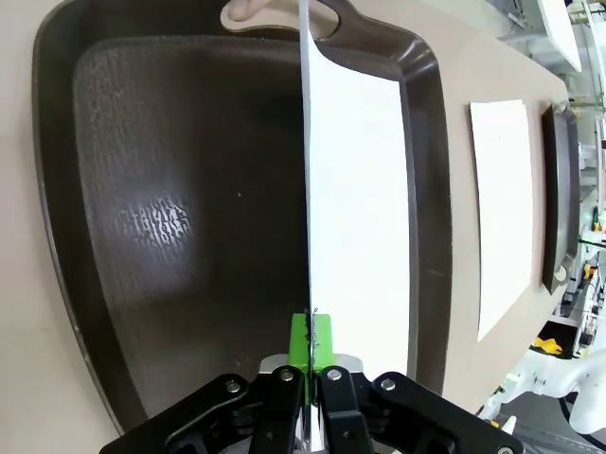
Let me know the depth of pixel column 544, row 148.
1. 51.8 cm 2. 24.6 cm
1. 51.8 cm
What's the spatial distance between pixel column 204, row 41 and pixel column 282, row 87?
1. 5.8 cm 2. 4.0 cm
1. 5.8 cm
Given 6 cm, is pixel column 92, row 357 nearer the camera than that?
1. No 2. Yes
1. No
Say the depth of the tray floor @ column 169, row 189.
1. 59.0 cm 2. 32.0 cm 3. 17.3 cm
3. 17.3 cm
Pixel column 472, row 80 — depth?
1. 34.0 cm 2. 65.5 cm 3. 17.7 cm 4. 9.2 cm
1. 34.0 cm
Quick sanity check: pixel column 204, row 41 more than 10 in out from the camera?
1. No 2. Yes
1. No
